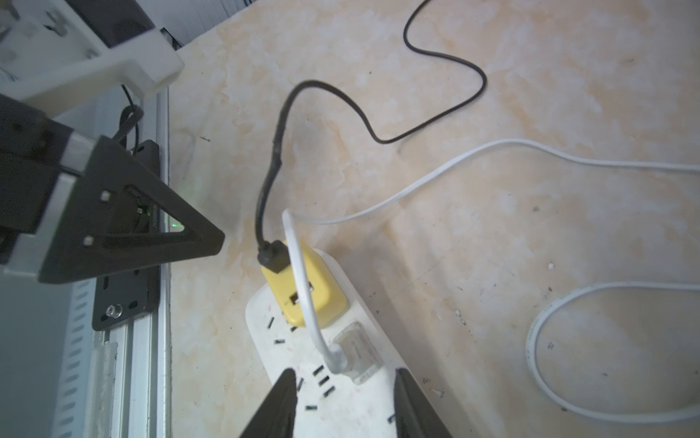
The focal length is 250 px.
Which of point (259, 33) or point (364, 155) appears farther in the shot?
point (259, 33)

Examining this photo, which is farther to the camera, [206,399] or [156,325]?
[156,325]

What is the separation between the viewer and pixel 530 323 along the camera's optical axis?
0.146m

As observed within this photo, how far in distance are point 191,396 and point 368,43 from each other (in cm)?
33.9

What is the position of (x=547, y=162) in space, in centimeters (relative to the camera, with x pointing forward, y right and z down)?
(16.9, 13.9, -4.1)

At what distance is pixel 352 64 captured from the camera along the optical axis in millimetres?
250

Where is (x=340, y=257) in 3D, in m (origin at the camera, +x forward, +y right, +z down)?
(0.192, -0.004, 0.023)

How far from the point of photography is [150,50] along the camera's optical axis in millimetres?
132

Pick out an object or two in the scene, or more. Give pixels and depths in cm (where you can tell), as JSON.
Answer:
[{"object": "flat white cord", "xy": [469, 155]}, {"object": "yellow adapter", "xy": [314, 292]}, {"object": "clear plug", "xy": [356, 353]}, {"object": "black cable", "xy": [273, 159]}, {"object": "power strip", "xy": [280, 341], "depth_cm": 16.8}]

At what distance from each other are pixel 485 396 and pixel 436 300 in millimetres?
55

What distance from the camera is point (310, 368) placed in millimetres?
151

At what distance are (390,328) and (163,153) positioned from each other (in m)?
0.312

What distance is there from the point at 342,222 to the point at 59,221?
0.501ft

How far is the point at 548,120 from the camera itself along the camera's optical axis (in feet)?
0.581

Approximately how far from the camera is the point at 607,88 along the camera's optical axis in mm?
171

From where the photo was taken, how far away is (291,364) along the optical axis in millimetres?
159

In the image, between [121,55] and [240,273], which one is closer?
[121,55]

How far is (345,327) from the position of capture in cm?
13.3
